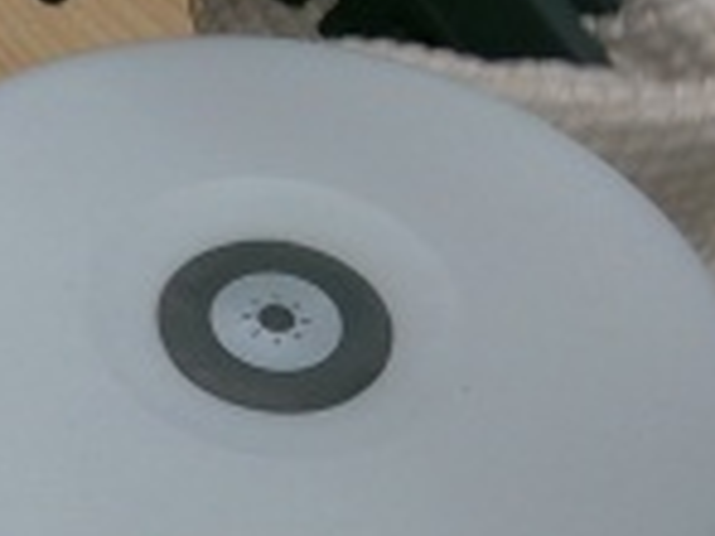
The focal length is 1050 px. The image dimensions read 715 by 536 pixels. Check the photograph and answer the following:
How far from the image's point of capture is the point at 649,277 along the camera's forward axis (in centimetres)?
8.8

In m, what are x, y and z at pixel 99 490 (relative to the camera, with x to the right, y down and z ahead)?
(-0.017, 0.014, 0.065)

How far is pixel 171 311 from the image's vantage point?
77 millimetres

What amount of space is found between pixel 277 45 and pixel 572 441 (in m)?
0.05

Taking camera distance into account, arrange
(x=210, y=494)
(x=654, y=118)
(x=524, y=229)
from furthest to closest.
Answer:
(x=654, y=118), (x=524, y=229), (x=210, y=494)

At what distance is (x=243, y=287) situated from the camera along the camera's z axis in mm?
79

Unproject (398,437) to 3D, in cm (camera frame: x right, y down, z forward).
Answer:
(0.3, 1.2, 7.3)

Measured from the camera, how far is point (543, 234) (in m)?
0.09

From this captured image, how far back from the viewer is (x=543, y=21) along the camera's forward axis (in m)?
0.13

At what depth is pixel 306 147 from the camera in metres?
0.09

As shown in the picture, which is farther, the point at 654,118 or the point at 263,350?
the point at 654,118

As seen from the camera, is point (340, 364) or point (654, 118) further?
point (654, 118)

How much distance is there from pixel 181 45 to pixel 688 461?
56 mm

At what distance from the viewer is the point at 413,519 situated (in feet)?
0.23

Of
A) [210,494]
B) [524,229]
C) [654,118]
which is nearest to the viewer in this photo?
[210,494]

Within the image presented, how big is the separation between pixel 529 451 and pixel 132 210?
0.115ft

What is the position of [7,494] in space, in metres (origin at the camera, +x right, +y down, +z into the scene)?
(-0.022, 0.014, 0.064)

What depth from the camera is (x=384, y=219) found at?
8.7 cm

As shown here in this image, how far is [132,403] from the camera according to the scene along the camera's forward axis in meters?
0.07

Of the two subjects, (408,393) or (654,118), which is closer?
(408,393)
